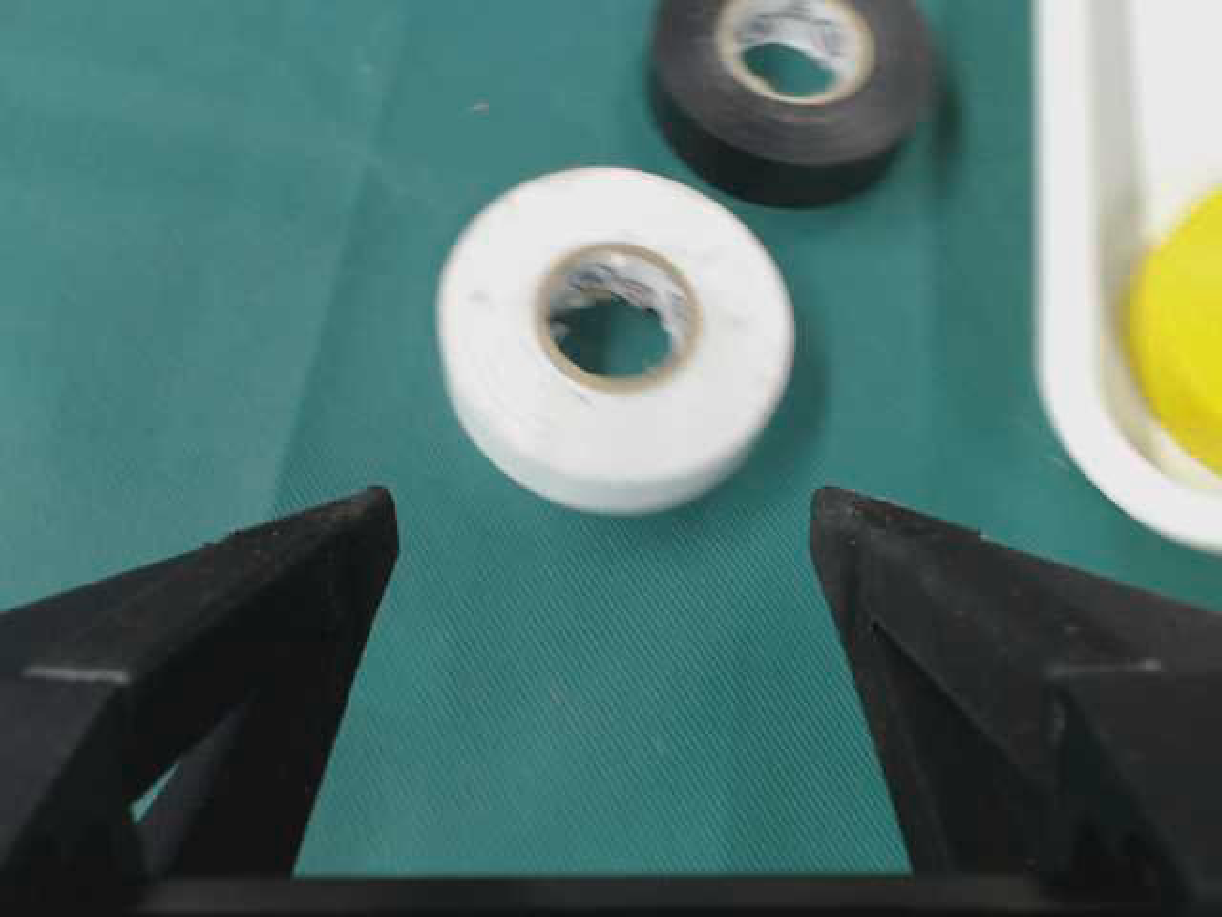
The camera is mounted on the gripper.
Operator: Grasp planning: width of the white tape roll at pixel [604, 444]?
Robot: I'd put it at 75 mm.
Operator: How far back from the lens is the white tape roll at pixel [604, 444]?
Robot: I'd estimate 255 mm.
Operator: What's the camera's distance to the black roll at pixel [770, 148]?
Robot: 287 mm.
